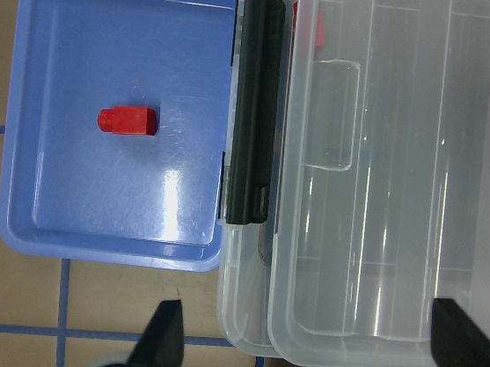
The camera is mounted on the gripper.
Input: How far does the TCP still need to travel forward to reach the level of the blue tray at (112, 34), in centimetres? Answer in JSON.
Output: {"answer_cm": 33.7}
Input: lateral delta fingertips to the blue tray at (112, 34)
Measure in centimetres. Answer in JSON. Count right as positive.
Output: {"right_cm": -20.7}
